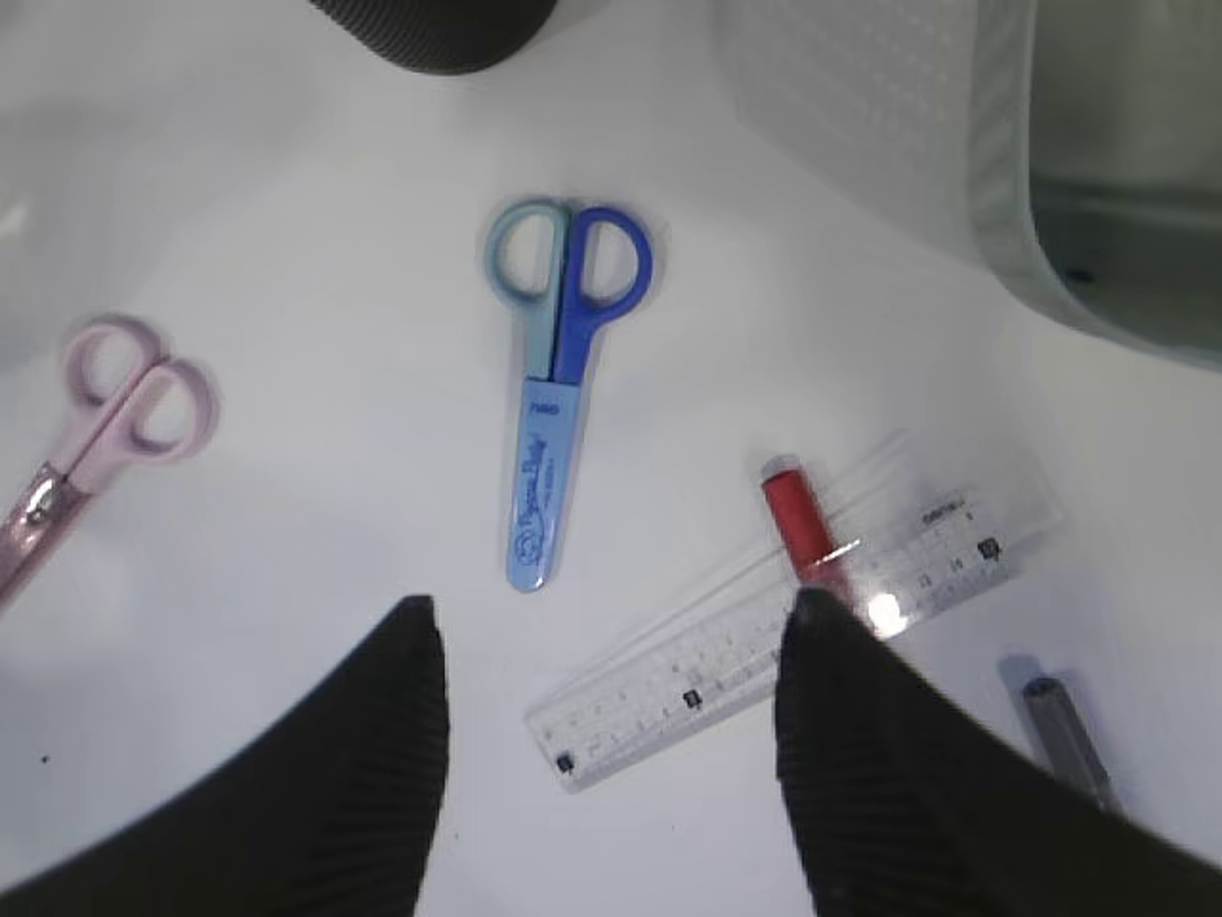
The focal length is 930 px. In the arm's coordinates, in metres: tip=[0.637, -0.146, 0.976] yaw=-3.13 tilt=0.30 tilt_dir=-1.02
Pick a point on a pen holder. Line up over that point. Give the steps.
Pen holder: at (430, 37)
Where the gripper would land: (682, 406)
Error right in the picture ≈ -0.071 m
Error up in the picture ≈ 0.107 m
Picture right, in the arm's axes = (cos(yaw), sin(yaw)) = (cos(-3.13), sin(-3.13)) = (-1.000, -0.012)
Picture up, in the arm's axes = (-sin(yaw), cos(yaw)) = (0.012, -1.000)
Move = error right * picture right + error up * picture up = -0.071 * (-1.000, -0.012) + 0.107 * (0.012, -1.000) = (0.072, -0.106) m
Target = tip + move = (0.637, -0.146) + (0.072, -0.106) = (0.709, -0.252) m
Length of the move = sqrt(0.072^2 + (-0.106)^2) = 0.128 m
Lined up already (within 0.02 m)? 0.128 >= 0.02, so no
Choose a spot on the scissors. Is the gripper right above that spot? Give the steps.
Scissors: at (566, 316)
Where the gripper would land: (682, 406)
Error right in the picture ≈ -0.036 m
Error up in the picture ≈ 0.028 m
Picture right, in the arm's axes = (cos(yaw), sin(yaw)) = (cos(-3.13), sin(-3.13)) = (-1.000, -0.012)
Picture up, in the arm's axes = (-sin(yaw), cos(yaw)) = (0.012, -1.000)
Move = error right * picture right + error up * picture up = -0.036 * (-1.000, -0.012) + 0.028 * (0.012, -1.000) = (0.036, -0.028) m
Target = tip + move = (0.637, -0.146) + (0.036, -0.028) = (0.673, -0.174) m
Length of the move = sqrt(0.036^2 + (-0.028)^2) = 0.046 m
Lined up (within 0.02 m)? 0.046 >= 0.02, so no
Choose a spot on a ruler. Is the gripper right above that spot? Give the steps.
Ruler: at (659, 692)
Where the gripper would land: (682, 406)
Error right in the picture ≈ -0.006 m
Error up in the picture ≈ -0.090 m
Picture right, in the arm's axes = (cos(yaw), sin(yaw)) = (cos(-3.13), sin(-3.13)) = (-1.000, -0.012)
Picture up, in the arm's axes = (-sin(yaw), cos(yaw)) = (0.012, -1.000)
Move = error right * picture right + error up * picture up = -0.006 * (-1.000, -0.012) + (-0.090) * (0.012, -1.000) = (0.005, 0.090) m
Target = tip + move = (0.637, -0.146) + (0.005, 0.090) = (0.642, -0.056) m
Length of the move = sqrt(0.005^2 + 0.090^2) = 0.090 m
Lined up (within 0.02 m)? 0.090 >= 0.02, so no
